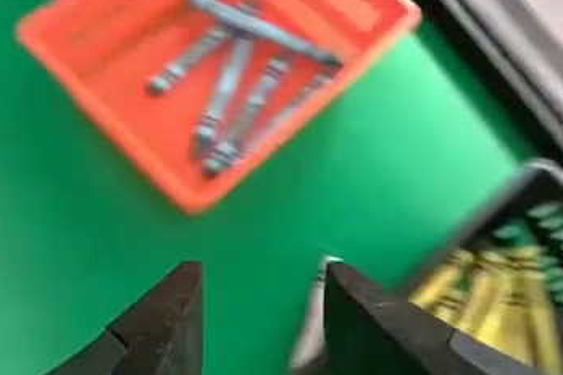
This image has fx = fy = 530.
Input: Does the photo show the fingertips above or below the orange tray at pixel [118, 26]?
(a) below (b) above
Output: a
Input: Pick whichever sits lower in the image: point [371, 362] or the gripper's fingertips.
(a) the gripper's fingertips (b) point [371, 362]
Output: b
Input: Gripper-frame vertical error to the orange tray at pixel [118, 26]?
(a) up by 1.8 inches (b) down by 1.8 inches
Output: a
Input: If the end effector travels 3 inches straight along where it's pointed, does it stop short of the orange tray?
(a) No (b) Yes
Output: b
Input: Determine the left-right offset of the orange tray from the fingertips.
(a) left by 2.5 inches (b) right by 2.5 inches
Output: a
